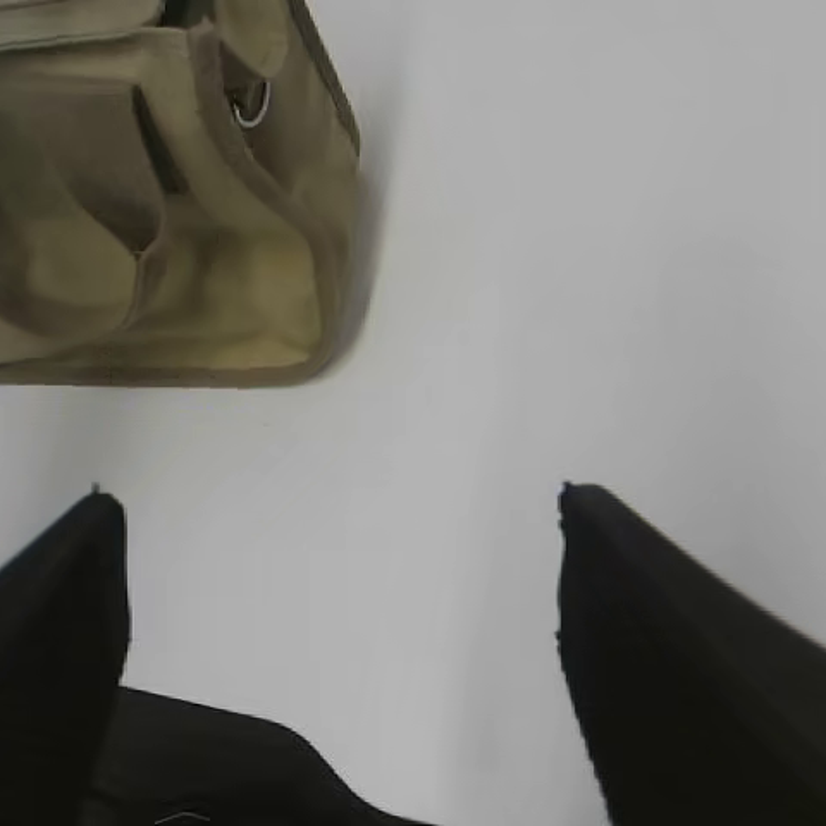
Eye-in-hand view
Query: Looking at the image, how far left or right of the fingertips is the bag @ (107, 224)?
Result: Left: 9.5 cm.
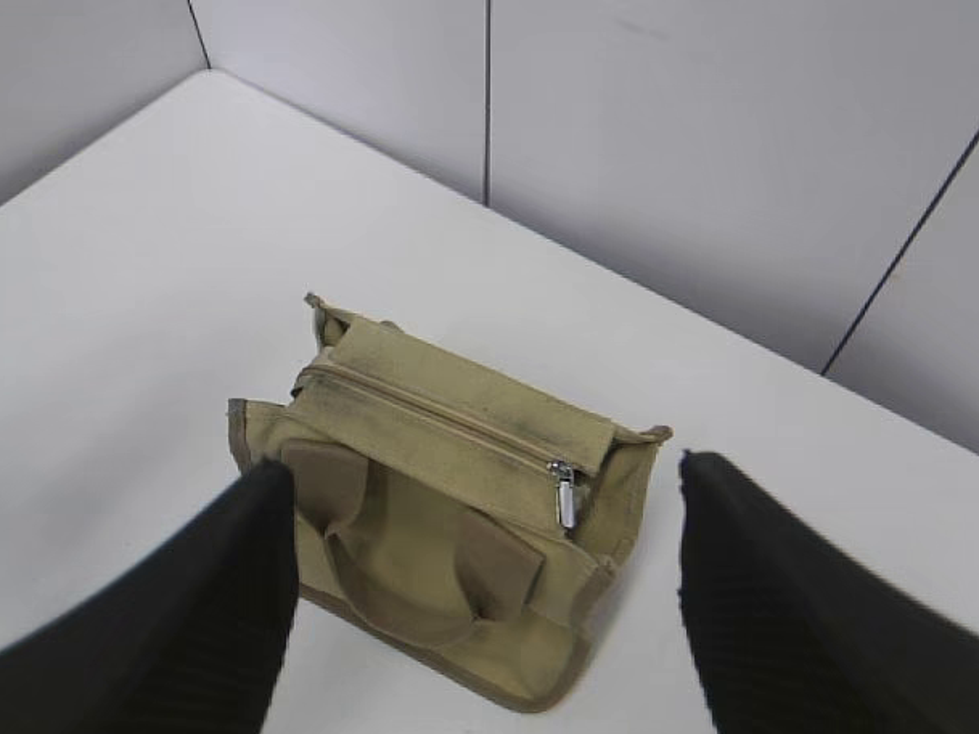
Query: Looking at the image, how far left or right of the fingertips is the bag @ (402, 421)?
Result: Left: 4.6 cm.
